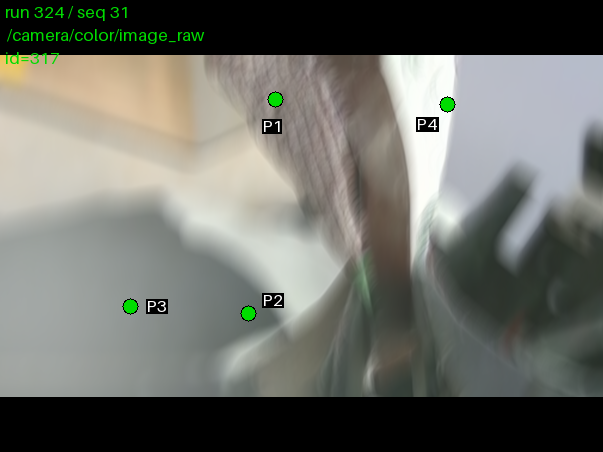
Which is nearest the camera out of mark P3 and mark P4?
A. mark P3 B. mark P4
B
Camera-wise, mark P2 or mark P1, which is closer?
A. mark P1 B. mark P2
A
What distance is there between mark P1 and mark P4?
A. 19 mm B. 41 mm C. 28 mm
B
